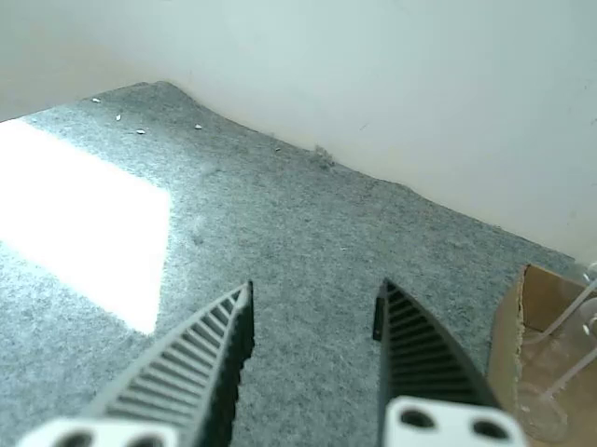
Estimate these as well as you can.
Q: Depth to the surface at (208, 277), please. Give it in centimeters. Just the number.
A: 32.6
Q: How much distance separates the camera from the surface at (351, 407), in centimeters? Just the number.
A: 25.8
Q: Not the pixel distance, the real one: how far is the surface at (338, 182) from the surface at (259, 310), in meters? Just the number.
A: 0.219
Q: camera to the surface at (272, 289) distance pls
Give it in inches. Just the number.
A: 12.9
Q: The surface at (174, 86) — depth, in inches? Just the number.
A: 23.1
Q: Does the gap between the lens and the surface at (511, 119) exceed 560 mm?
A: No
